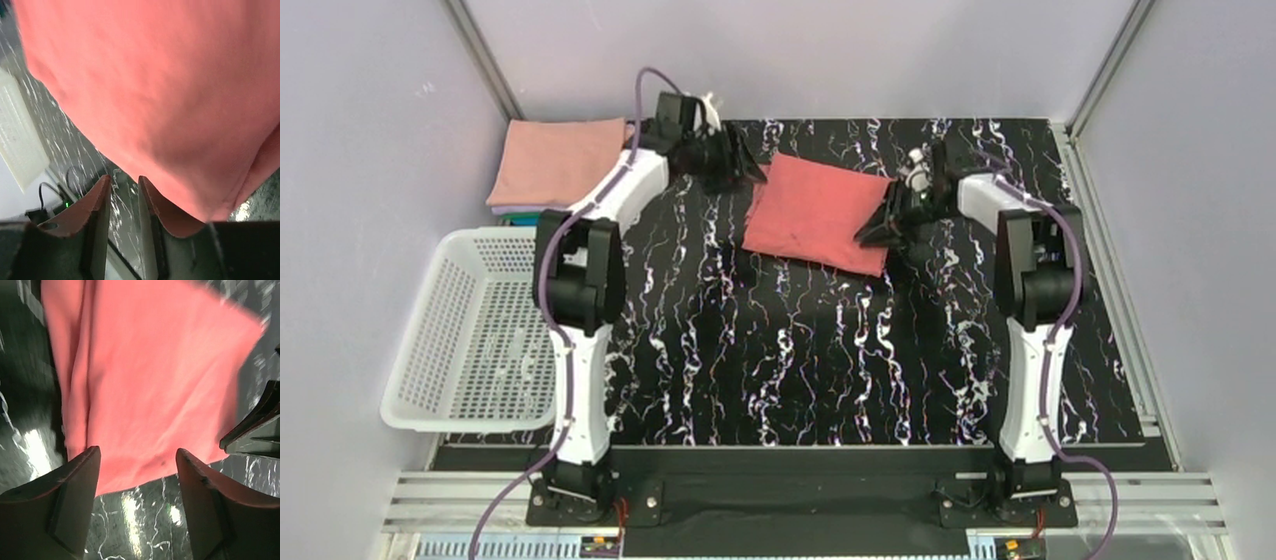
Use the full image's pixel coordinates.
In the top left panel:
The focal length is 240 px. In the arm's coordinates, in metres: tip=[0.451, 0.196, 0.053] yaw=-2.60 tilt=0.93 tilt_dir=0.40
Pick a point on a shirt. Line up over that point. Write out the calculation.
Shirt: pixel (173, 91)
Spot straight below the gripper: (147, 165)
Offset right in the picture ≈ 0.011 m
Offset up in the picture ≈ 0.059 m
Picture right, in the arm's axes = (cos(yaw), sin(yaw)) = (cos(-2.60), sin(-2.60)) = (-0.857, -0.516)
Picture up, in the arm's axes = (-sin(yaw), cos(yaw)) = (0.516, -0.857)
Move = offset right × picture right + offset up × picture up = 0.011 × (-0.857, -0.516) + 0.059 × (0.516, -0.857) = (0.021, -0.056) m
Goal = tip + move = (0.451, 0.196) + (0.021, -0.056) = (0.472, 0.140) m
Length of the move = √(0.021² + (-0.056)²) = 0.060 m
Lined up before moving (within 0.02 m)? 0.060 ≥ 0.02, so no
